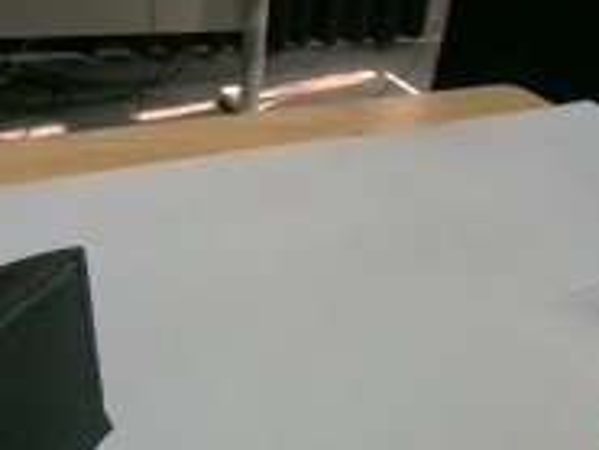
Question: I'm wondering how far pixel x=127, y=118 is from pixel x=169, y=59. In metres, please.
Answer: 0.458 m

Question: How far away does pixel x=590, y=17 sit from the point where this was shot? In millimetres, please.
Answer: 1342 mm

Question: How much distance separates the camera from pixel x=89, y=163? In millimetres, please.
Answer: 488 mm

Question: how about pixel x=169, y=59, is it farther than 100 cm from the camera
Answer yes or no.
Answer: yes

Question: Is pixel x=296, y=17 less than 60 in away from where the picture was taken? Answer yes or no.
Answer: no

